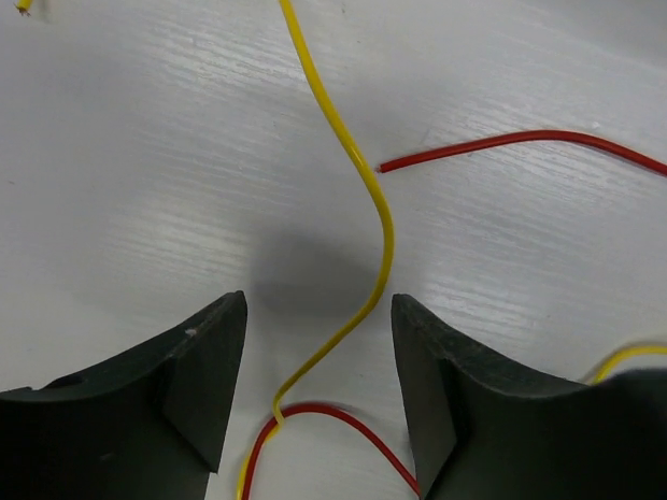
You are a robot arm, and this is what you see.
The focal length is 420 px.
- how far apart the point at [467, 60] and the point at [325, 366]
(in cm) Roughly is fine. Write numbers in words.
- twelve centimetres
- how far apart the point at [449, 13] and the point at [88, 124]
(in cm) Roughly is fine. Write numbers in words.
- twelve centimetres
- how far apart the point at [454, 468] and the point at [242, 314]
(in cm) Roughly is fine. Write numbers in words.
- nine centimetres
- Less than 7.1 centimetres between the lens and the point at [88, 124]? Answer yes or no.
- no
